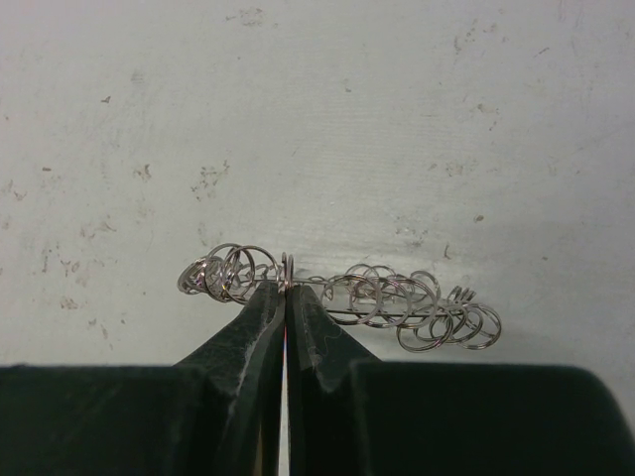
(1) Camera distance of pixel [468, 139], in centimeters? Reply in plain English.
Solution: Depth: 28.4 centimetres.
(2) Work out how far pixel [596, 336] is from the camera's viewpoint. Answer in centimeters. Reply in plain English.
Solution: I'd estimate 24.2 centimetres.
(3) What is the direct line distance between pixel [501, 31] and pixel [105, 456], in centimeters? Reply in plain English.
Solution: It's about 33.1 centimetres.
